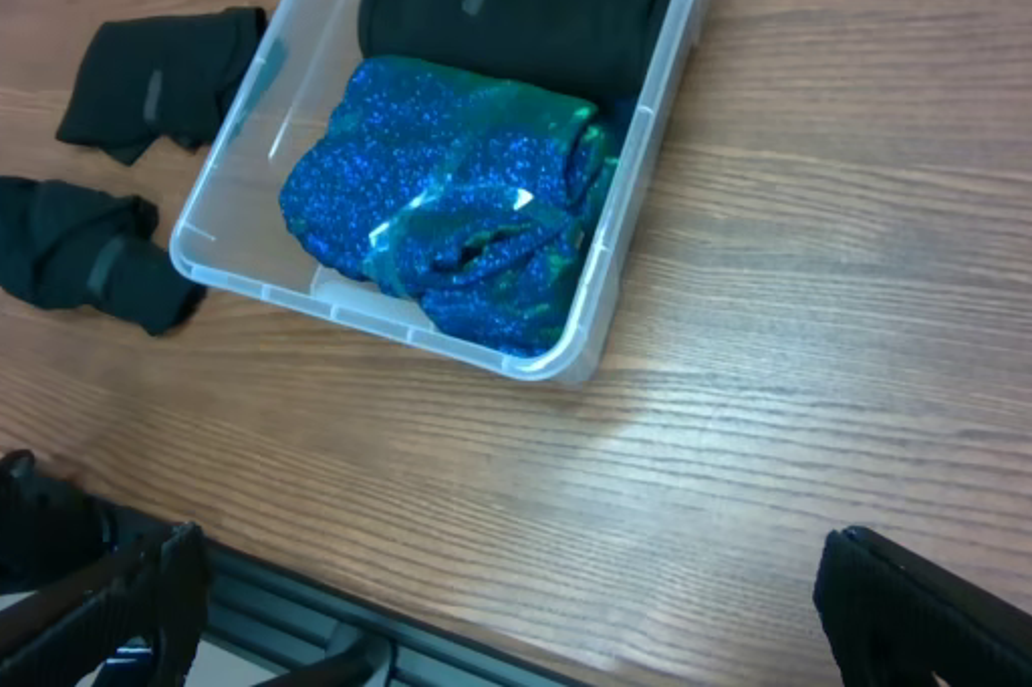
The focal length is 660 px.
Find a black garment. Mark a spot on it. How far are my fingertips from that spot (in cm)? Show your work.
Where the fingertips would meet: at (510, 561), depth ≈ 9.5 cm
Black garment: at (59, 244), depth ≈ 56.7 cm
Ahead = object depth − fingertip depth = 56.7 − 9.5 = 47.2 cm
Right of the fingertips ≈ -39.6 cm
Down from the fingertips ≈ -10.2 cm
Total distance = √(ahead² + right² + down²) = √(47.2² + (-39.6)² + (-10.2)²) = 62.5 cm
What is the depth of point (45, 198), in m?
0.581
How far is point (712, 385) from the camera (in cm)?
42.4
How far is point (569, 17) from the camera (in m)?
0.405
